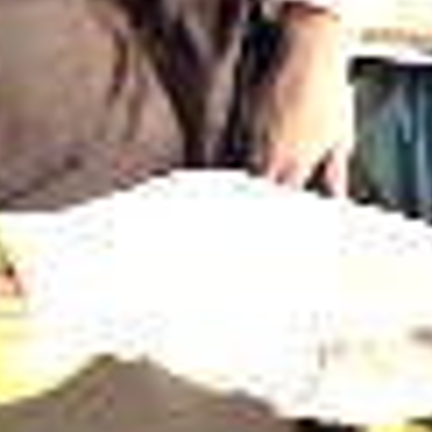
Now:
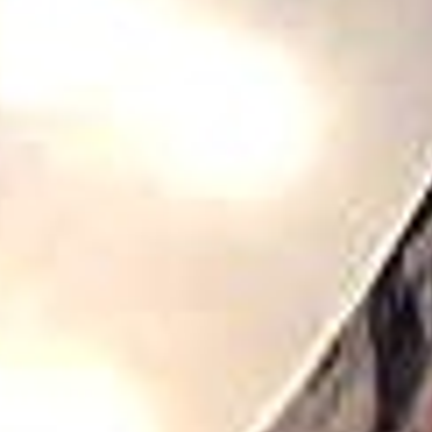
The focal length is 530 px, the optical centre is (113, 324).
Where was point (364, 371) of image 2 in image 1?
[153, 88]
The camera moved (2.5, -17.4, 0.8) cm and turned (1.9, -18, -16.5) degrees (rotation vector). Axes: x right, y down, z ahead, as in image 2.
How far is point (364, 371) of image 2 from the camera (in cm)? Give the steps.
Match in image 1: (153, 88)
Lens distortion: too large to triangulate
Depth ≈ 36.2 cm
